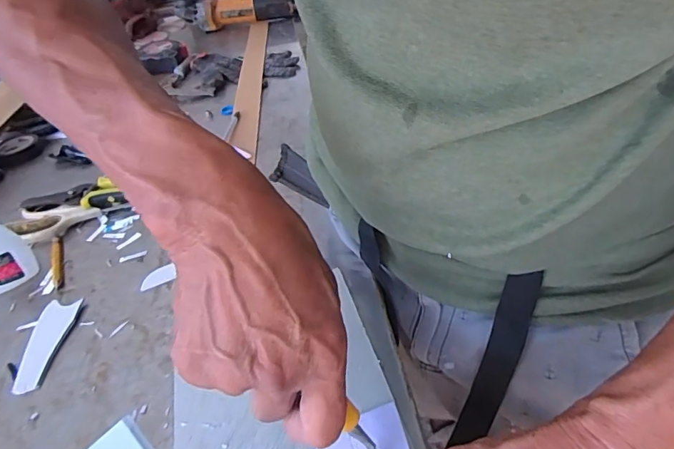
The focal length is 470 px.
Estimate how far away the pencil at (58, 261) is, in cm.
44.8
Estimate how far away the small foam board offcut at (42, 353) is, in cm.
36.9
